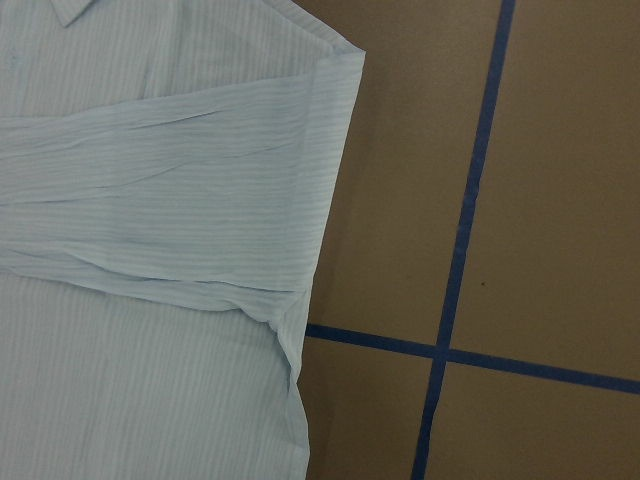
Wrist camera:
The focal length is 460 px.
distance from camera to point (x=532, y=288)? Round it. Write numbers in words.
thirteen inches
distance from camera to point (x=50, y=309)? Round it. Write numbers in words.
fourteen inches
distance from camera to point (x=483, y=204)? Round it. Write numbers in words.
thirteen inches
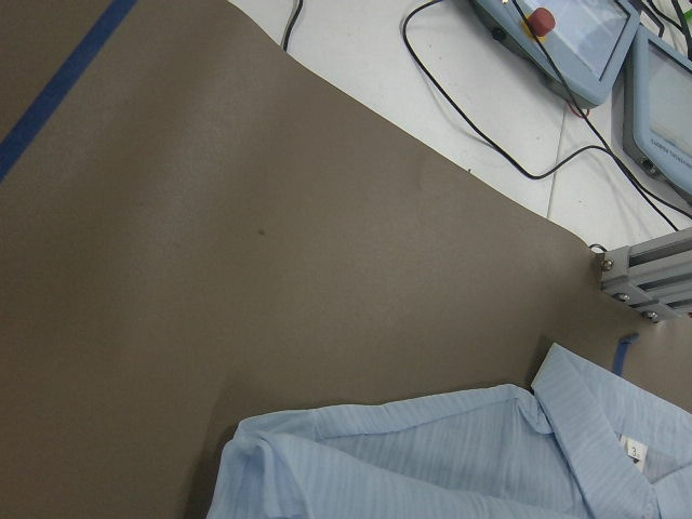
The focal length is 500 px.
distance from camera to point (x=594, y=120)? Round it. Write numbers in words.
twenty-five inches
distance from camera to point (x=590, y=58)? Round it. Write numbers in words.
twenty-four inches
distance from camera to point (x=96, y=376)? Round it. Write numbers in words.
nine inches
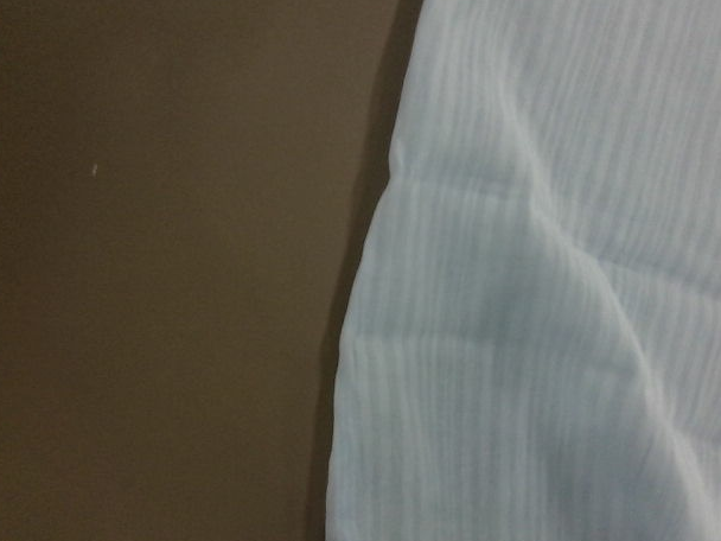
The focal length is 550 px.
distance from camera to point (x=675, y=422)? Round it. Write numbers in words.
six inches
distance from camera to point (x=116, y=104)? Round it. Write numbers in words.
six inches
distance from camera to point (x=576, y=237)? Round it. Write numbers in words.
seven inches
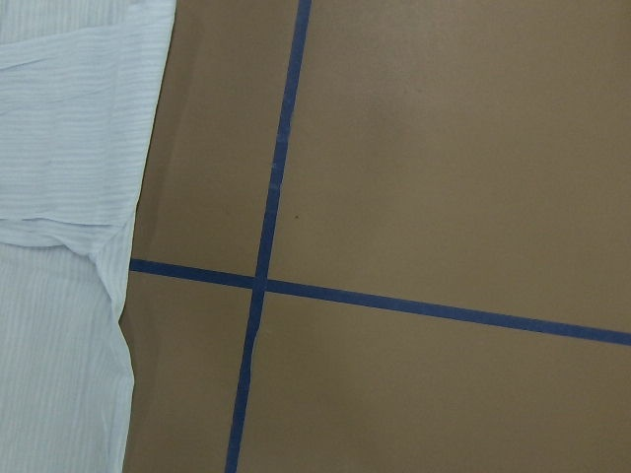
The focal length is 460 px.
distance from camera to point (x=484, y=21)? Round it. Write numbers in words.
fourteen inches
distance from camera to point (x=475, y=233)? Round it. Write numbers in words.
fourteen inches
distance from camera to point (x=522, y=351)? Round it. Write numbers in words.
fourteen inches
